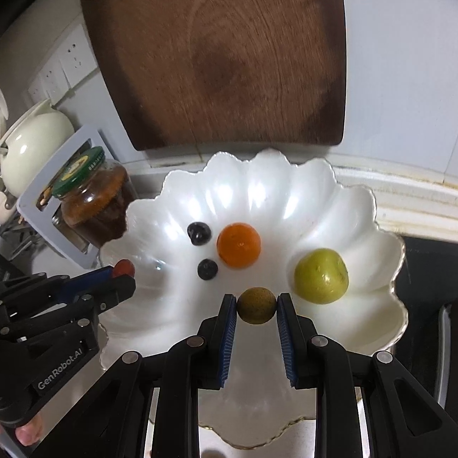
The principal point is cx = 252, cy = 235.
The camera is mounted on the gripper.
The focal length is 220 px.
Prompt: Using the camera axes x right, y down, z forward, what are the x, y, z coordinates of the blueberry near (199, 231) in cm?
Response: [-6.4, -1.0, 24.0]

